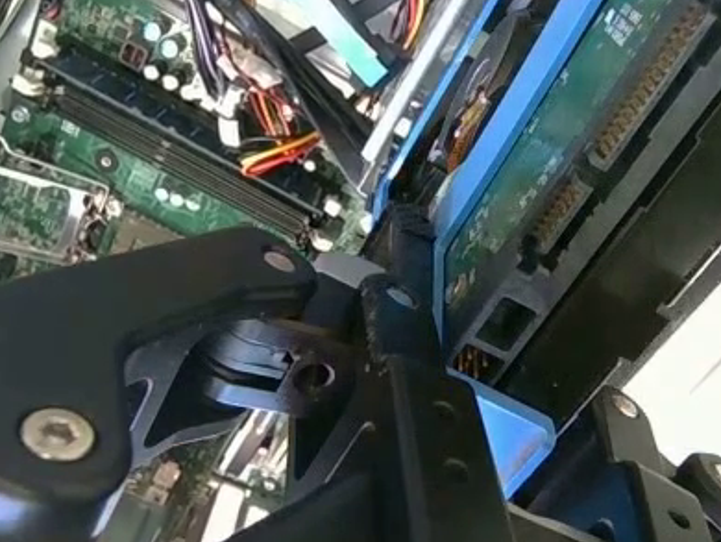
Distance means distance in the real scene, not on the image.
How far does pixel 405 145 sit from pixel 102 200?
222mm

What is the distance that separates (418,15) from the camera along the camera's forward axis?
27.5 cm

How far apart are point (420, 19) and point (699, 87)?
190mm

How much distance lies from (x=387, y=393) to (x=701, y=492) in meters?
0.054

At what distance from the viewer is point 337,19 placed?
0.607ft

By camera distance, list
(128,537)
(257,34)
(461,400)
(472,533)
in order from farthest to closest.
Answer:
(128,537), (257,34), (461,400), (472,533)

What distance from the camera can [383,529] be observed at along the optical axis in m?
0.074

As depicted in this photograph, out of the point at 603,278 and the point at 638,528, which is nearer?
the point at 638,528

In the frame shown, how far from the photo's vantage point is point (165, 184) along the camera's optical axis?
37.5cm

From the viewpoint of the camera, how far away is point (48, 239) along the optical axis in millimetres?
398

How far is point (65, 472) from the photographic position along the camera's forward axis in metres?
0.064

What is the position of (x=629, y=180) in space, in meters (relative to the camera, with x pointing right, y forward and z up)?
(0.040, 0.108, 0.014)

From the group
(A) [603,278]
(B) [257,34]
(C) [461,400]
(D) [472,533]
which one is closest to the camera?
(D) [472,533]

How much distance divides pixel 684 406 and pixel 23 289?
1.409 ft

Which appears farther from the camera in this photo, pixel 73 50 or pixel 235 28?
pixel 73 50

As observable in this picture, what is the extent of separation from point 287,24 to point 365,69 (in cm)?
18.3

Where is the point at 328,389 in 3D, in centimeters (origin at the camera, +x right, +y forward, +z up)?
(-0.5, 10.7, -1.7)

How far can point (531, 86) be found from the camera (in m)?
0.133

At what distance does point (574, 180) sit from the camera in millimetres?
111

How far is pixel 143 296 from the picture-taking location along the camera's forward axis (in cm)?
9.0

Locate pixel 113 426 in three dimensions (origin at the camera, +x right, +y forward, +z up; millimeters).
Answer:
(-23, 71, -15)

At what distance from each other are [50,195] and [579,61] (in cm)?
32.6

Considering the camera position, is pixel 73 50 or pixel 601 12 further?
pixel 73 50
